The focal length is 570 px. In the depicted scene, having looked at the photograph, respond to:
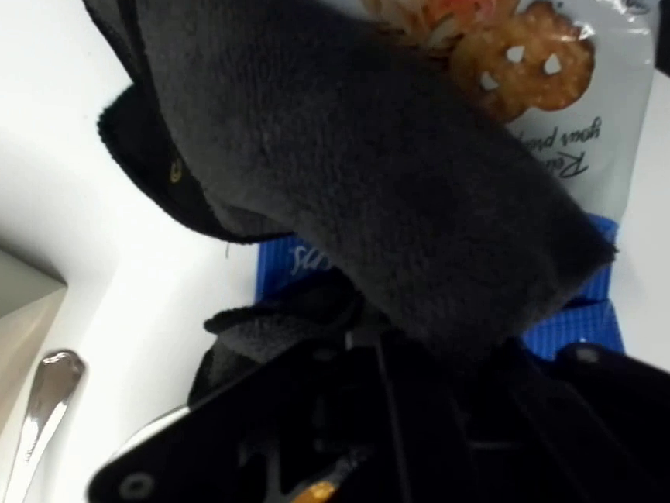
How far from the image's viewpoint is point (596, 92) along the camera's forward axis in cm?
16.4

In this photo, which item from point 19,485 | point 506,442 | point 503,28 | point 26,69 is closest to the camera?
point 506,442

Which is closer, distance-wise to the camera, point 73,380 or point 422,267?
point 422,267

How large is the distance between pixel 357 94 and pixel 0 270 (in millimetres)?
166

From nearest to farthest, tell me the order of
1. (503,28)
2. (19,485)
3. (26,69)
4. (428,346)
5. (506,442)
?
(506,442)
(428,346)
(503,28)
(26,69)
(19,485)

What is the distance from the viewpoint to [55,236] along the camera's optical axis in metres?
0.234

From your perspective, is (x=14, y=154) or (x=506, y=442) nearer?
(x=506, y=442)

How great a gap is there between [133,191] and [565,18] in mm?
166

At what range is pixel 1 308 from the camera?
19.7cm

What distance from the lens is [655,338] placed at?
9.02 inches

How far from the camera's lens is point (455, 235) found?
128mm

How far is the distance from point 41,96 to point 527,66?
182 mm

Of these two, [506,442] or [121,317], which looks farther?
[121,317]

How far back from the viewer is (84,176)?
0.748 feet

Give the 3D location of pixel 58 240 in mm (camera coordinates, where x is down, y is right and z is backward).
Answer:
(-5, -117, -234)

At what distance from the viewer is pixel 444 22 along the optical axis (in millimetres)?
161

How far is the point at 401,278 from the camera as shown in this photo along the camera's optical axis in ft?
0.415

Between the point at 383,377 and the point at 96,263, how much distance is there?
16.7 centimetres

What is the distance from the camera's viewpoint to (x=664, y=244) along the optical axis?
224 mm

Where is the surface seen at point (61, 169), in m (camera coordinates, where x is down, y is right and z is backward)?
(-0.034, -0.112, -0.228)

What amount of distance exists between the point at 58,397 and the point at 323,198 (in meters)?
0.182

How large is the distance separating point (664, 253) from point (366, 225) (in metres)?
0.152

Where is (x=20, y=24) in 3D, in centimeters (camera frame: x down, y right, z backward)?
(-8.9, -12.3, -21.7)
